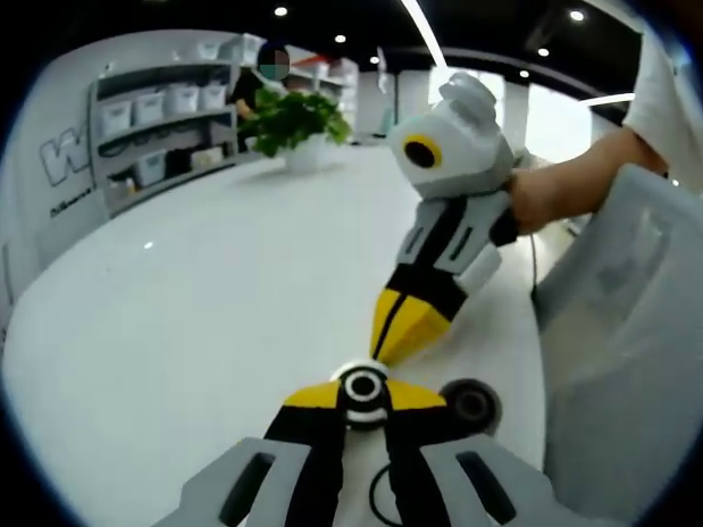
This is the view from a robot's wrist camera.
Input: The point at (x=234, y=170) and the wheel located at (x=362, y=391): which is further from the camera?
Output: I think the point at (x=234, y=170).
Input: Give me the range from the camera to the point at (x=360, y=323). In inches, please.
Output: Roughly 7.4in from the viewpoint.
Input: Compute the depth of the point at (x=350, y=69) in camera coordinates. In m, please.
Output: Close to 3.429m.
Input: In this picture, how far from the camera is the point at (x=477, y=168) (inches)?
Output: Depth: 4.9in.
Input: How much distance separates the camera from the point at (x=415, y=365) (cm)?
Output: Maybe 15.2cm.
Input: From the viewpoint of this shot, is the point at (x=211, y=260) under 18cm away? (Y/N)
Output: N
